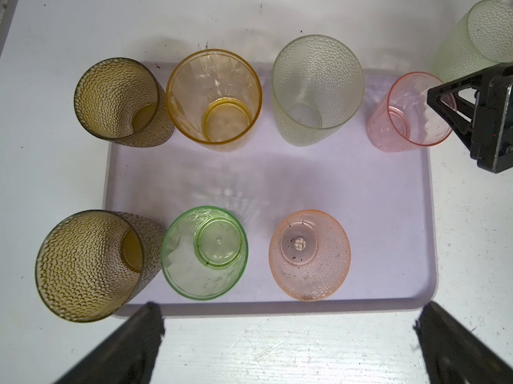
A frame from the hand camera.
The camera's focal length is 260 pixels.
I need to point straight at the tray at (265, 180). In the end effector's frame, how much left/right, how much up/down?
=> The sideways and vertical offset from the gripper's axis to the tray at (265, 180) is 2.5 centimeters to the left and 6.9 centimeters down.
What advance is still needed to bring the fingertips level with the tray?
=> Along the tool axis, the tray sits beyond the tool tip by 21.4 centimeters.
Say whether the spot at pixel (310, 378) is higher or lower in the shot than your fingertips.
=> The spot at pixel (310, 378) is lower in the shot.
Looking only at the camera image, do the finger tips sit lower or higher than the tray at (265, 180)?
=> In the camera image, the finger tips appear lower than the tray at (265, 180).
